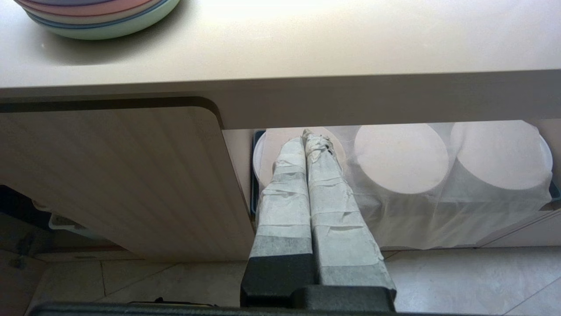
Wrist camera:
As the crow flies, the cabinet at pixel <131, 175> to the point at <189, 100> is 22.5cm.
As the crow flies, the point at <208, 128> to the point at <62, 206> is 43.9cm.
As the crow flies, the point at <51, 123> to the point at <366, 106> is 40.4cm.
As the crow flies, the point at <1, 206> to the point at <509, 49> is 131.9cm.
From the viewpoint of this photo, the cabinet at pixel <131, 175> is 47.4cm away.
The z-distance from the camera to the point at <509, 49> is 32.5cm.
